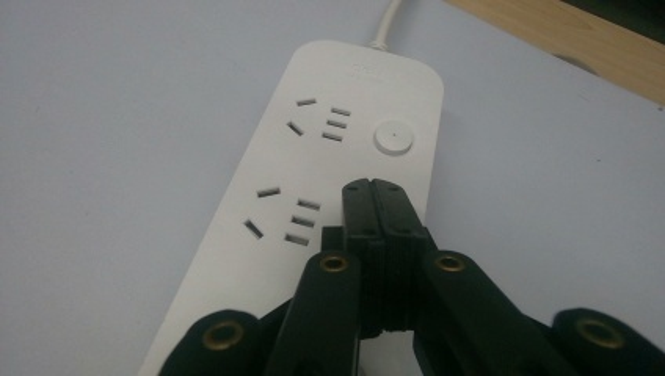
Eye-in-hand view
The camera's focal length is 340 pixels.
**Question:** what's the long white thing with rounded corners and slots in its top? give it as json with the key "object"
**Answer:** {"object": "power strip"}

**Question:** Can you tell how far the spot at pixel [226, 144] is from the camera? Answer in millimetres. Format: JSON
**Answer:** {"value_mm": 160}

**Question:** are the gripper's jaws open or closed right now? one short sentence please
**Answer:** the gripper is closed, with its two fingertips together.

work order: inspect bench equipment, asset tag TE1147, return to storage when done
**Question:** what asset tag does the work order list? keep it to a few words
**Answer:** asset tag TE1147

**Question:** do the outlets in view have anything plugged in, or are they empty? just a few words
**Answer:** empty, nothing plugged in

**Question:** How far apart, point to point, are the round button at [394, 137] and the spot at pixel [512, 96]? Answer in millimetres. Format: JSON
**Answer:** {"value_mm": 102}

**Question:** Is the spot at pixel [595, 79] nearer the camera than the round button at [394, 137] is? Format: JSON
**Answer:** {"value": false}

